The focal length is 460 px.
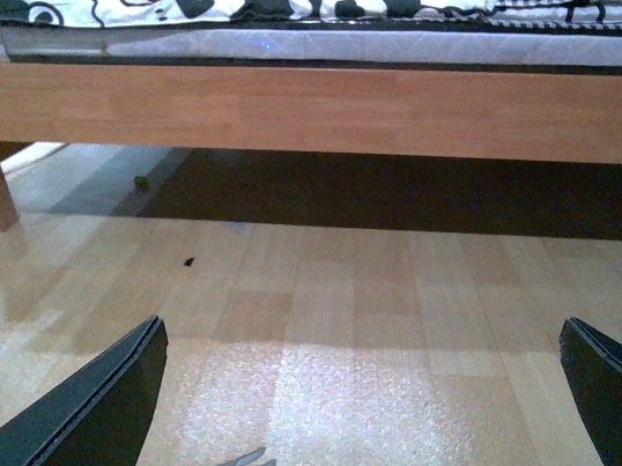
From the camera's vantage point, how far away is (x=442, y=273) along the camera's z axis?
100.8 cm

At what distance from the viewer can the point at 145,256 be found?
107.7 cm

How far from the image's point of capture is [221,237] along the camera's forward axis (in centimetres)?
113.9

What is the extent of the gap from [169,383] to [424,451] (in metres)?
0.417

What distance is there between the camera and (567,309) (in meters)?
0.906

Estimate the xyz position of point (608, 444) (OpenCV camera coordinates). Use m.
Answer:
(0.058, 0.041, 0.087)

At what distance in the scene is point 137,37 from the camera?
3.018ft

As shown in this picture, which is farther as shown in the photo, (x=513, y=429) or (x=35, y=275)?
(x=35, y=275)

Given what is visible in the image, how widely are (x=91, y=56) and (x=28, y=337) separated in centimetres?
56.9

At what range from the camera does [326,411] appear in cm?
71.3

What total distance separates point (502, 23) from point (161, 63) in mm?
676

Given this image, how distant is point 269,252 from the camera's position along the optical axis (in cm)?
108.4

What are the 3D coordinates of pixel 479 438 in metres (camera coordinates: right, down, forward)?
(0.244, 0.299, 0.658)

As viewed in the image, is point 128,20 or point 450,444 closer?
point 450,444

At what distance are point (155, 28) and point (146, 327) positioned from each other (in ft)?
3.132

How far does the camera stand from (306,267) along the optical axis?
103.6 cm

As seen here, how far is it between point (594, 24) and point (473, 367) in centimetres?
67.7

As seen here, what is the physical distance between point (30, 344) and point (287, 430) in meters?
0.510

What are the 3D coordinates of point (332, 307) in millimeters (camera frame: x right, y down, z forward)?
(43, 149, 925)

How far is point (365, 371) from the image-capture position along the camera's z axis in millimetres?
782

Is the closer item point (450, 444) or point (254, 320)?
point (450, 444)
